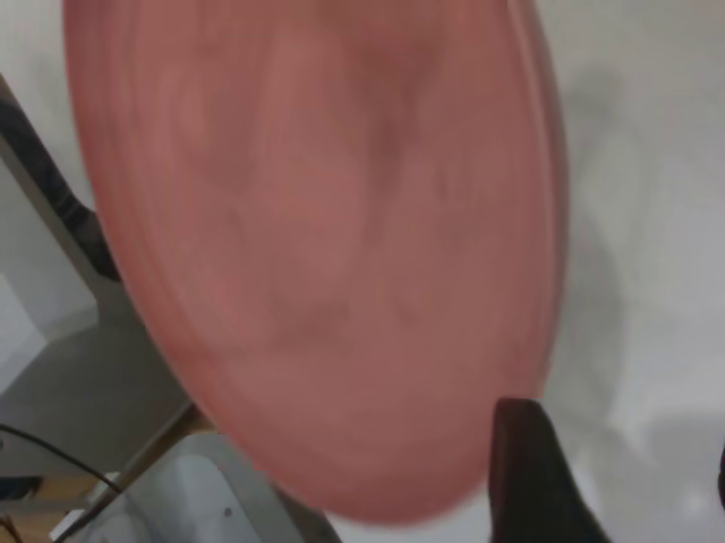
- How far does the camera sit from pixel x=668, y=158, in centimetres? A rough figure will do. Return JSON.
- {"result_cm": 31}
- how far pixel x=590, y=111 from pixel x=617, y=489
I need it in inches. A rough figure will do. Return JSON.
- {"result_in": 7}
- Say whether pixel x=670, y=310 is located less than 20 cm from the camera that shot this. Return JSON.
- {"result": false}
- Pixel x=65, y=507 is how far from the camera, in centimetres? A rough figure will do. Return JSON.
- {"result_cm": 175}
